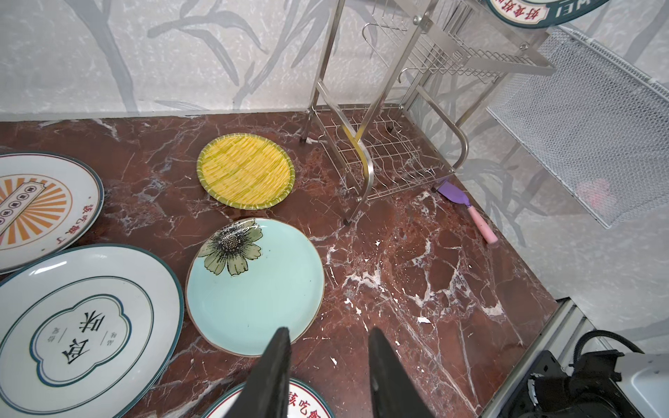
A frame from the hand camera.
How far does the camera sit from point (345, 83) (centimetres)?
About 69.7 centimetres.
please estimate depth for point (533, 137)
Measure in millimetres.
About 558 millimetres.
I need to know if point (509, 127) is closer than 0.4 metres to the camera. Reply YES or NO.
NO.
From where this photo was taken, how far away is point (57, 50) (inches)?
About 14.5 inches.
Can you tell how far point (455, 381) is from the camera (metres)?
About 0.401 metres.
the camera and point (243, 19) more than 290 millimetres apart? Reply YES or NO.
YES.
